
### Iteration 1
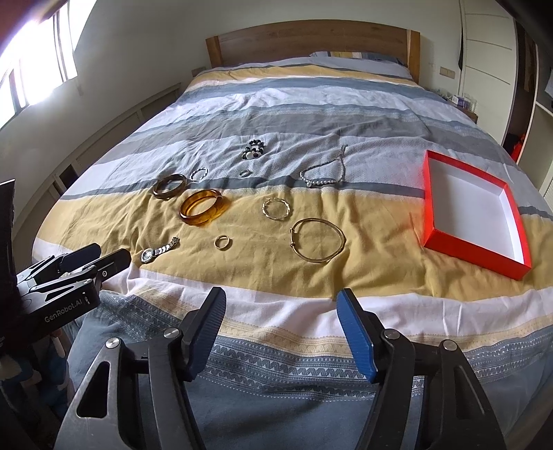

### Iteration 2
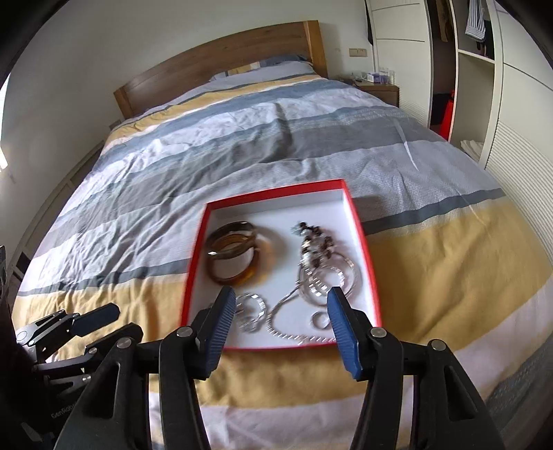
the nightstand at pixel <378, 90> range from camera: 122 cm
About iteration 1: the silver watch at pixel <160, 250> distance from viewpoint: 28 cm
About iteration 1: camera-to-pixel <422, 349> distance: 6 cm
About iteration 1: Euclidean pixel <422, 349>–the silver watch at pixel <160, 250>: 32 cm
